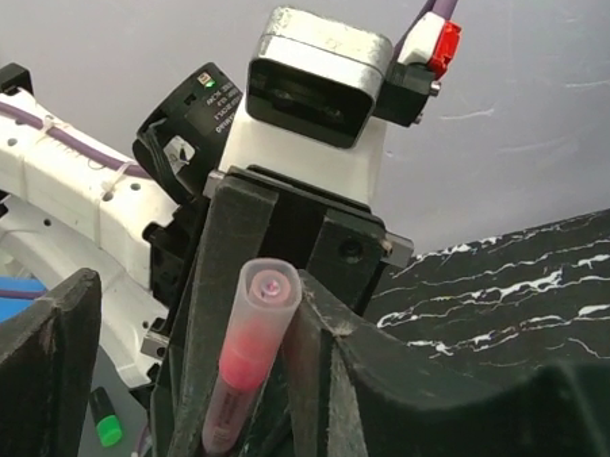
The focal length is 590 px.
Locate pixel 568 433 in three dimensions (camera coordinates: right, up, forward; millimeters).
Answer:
(16, -12, 38)

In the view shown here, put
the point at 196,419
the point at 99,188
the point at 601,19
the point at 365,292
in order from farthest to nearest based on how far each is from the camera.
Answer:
the point at 601,19 > the point at 99,188 > the point at 365,292 > the point at 196,419

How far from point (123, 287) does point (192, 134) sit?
0.783 feet

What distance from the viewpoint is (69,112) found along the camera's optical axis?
0.720 m

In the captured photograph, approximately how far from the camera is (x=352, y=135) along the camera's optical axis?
8.10 inches

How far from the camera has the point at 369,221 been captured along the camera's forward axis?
0.208m

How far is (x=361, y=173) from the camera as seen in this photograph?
218 mm

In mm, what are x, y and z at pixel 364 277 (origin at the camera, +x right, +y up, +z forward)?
(19, -16, 202)

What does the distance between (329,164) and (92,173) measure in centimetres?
21.4

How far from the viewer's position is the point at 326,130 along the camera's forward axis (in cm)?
20.7

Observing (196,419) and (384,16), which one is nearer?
(196,419)

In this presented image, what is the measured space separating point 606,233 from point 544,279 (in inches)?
3.46

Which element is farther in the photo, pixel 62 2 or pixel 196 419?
pixel 62 2

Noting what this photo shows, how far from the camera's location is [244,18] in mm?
643

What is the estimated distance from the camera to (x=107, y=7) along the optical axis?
644 millimetres

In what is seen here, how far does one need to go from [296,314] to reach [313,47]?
0.320 ft

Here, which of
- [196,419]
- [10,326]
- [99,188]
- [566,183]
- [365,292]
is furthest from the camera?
[566,183]

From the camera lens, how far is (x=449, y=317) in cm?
64.2

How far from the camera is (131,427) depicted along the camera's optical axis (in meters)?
0.660

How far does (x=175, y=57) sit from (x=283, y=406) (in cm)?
56.9

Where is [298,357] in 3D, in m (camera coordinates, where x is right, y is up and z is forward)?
(-0.002, -0.025, 0.117)

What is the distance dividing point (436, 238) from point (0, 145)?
534mm

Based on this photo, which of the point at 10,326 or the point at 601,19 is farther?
the point at 601,19
